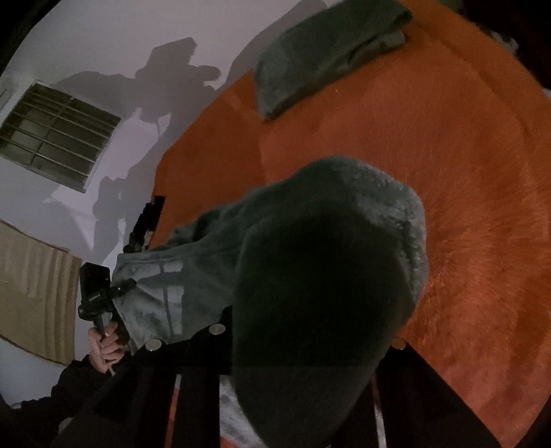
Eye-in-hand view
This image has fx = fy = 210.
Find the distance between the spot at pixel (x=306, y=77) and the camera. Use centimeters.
The spot at pixel (x=306, y=77) sits about 28.3 centimeters away.
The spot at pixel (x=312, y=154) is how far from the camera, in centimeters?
26.9 centimeters.
